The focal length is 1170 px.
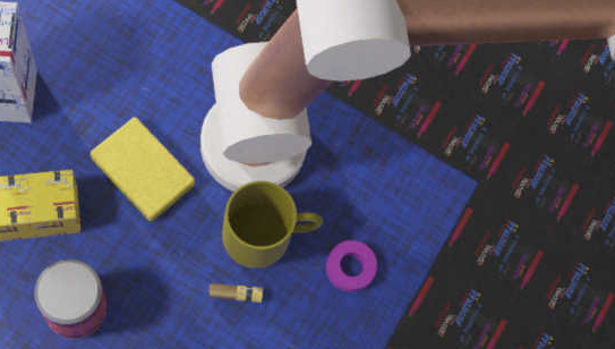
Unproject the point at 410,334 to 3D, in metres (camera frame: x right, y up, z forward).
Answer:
(0.198, -0.307, 2.234)

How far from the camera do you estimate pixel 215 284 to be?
145.4cm

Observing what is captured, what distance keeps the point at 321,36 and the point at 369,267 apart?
0.449m

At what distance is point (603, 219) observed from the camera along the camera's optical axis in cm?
234.6

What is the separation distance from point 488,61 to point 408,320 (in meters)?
0.579

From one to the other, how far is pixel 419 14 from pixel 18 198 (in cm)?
55.7

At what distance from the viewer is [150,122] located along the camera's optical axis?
60.03 inches

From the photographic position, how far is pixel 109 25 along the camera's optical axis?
1.560 m

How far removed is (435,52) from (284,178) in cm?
101.3

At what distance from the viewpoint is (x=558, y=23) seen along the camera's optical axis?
3.920 feet

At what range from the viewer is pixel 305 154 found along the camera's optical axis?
59.07 inches

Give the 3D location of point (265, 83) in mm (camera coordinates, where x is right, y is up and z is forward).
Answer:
(-46, 99, 1274)

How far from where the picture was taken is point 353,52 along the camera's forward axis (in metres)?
1.121

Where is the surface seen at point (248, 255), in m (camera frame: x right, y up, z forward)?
(-0.071, -0.098, 1.424)

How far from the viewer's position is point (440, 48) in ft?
7.950

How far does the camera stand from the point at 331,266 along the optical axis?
1.472 metres
